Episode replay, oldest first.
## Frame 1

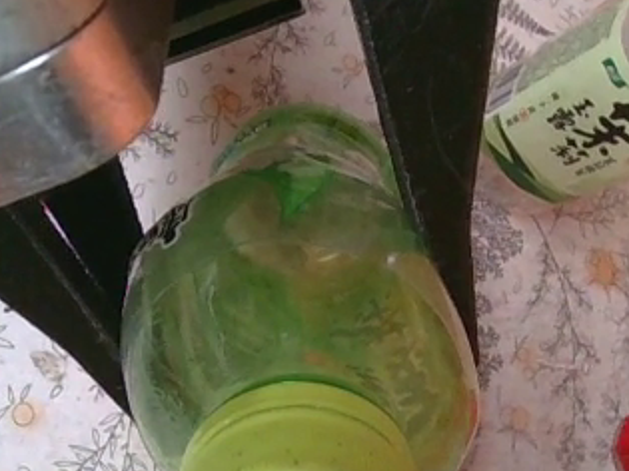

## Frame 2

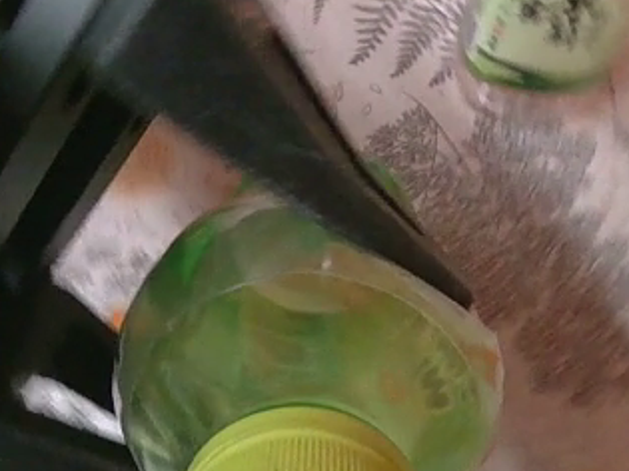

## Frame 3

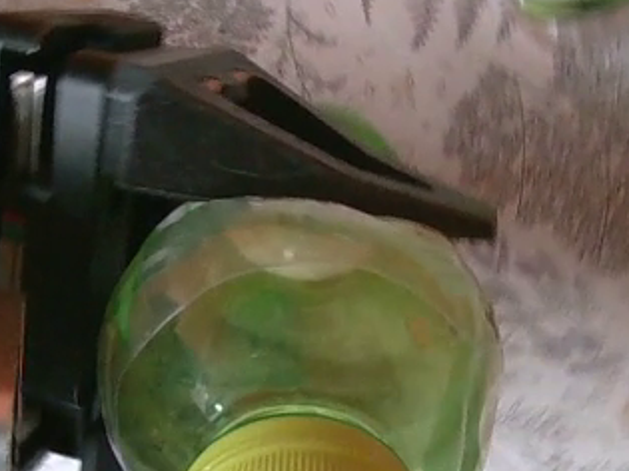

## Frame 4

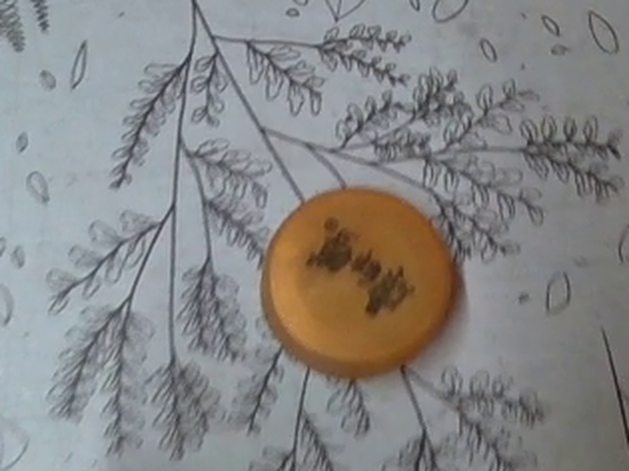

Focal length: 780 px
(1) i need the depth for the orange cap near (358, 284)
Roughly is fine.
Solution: The depth at the orange cap near (358, 284) is 5 in.
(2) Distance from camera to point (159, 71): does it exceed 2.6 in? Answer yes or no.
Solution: yes
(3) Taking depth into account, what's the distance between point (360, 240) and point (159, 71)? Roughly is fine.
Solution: From point (360, 240) to point (159, 71) it is 2 in.
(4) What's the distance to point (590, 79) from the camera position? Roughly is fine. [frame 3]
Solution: Relative to the camera, point (590, 79) sits at a depth of 13 in.
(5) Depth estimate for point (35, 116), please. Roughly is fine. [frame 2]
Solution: The distance from the camera to point (35, 116) is 4 in.
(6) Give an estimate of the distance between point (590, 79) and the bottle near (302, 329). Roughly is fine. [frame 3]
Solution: Taking depth into account, point (590, 79) and the bottle near (302, 329) are 10 in apart.
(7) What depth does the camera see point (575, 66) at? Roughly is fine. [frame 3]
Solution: The z-distance from the camera to point (575, 66) is 13 in.
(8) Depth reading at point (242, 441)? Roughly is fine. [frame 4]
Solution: The depth at point (242, 441) is 5 in.
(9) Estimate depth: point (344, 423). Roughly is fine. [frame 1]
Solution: Measured from the camera, point (344, 423) is 3 in away.
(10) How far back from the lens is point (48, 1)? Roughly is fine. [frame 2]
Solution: The depth of point (48, 1) is 4 in.
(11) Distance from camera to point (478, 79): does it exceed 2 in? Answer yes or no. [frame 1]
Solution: yes
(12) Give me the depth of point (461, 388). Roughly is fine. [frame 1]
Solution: The camera is separated from point (461, 388) by 5 in.
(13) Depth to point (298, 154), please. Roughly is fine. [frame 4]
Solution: The distance between the lens and point (298, 154) is 5 in.
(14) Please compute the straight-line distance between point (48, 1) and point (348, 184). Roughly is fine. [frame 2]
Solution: The distance from point (48, 1) to point (348, 184) is 2 in.
